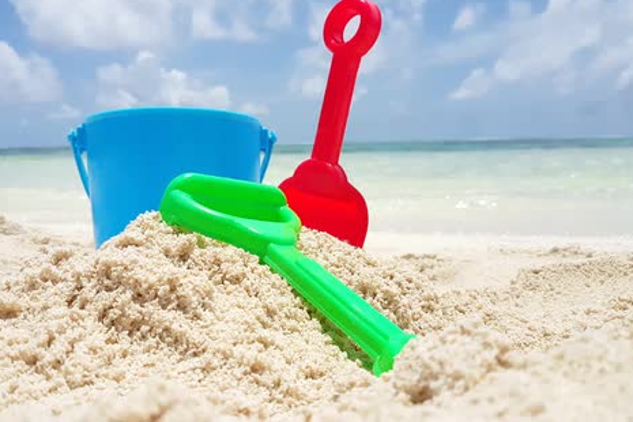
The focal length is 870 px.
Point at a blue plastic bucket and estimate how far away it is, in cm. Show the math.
Pixel: (161, 157)
Edge pixels: (79, 176), (272, 132)
Span in pixels = sqrt((272 - 79)^2 + (176 - 132)^2) = 198 px
Actual span: about 15.6 cm
Depth = focal length * actual span / span in pixels = 870 * 15.6 / 198 = 68.5 cm
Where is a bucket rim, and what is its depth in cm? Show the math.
Pixel: (172, 110)
Edge pixels: (87, 116), (259, 120)
Span in pixels = sqrt((259 - 87)^2 + (120 - 116)^2) = 172 px
Actual span: about 13.7 cm
Depth = focal length * actual span / span in pixels = 870 * 13.7 / 172 = 69.3 cm
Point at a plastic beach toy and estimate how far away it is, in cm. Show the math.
Pixel: (279, 251)
Edge pixels: (176, 177), (399, 351)
Span in pixels = sqrt((399 - 176)^2 + (351 - 177)^2) = 283 px
Actual span: about 18.2 cm
Depth = focal length * actual span / span in pixels = 870 * 18.2 / 283 = 56.0 cm
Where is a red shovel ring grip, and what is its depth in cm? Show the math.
Pixel: (343, 19)
Edge pixels: (331, 51), (372, 3)
Span in pixels = sqrt((372 - 331)^2 + (51 - 3)^2) = 63 px
Actual span: about 5.0 cm
Depth = focal length * actual span / span in pixels = 870 * 5.0 / 63 = 69.0 cm
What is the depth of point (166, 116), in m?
0.678
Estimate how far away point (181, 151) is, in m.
0.684
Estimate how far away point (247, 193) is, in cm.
60.4
